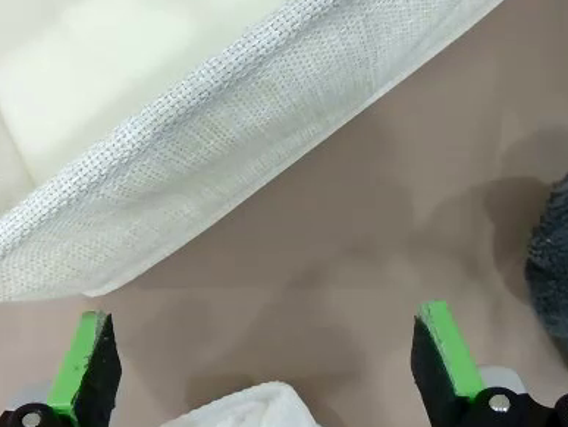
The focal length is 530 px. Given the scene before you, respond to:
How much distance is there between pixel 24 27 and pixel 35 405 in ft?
0.75

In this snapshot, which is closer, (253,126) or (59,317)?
(253,126)

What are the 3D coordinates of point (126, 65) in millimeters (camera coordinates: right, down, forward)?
(-77, -73, 247)

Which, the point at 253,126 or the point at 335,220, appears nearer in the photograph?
the point at 253,126

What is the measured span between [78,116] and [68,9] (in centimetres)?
6.0

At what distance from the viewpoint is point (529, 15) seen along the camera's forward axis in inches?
9.28

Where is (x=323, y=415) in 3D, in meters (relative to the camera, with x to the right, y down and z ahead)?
(0.019, 0.096, 0.238)

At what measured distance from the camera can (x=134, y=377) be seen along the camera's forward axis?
0.25 metres

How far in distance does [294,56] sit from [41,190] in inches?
2.61

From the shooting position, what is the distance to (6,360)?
0.25 metres

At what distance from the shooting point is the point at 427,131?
23.9 centimetres

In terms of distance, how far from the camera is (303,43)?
11.6cm

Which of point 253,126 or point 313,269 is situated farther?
point 313,269

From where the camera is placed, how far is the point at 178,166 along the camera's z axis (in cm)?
13.9

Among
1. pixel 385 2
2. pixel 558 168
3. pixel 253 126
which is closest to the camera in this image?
pixel 385 2

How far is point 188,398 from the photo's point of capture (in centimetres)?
24.3

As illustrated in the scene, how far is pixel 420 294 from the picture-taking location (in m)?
0.24

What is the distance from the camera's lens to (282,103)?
0.15 meters

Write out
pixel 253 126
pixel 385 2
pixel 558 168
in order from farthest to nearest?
pixel 558 168 → pixel 253 126 → pixel 385 2

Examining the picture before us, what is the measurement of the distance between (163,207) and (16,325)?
146 mm

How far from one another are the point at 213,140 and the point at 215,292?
12.0 cm

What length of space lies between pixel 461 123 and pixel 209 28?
0.13m

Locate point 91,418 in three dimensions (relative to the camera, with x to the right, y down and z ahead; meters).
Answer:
(-0.042, 0.047, 0.108)
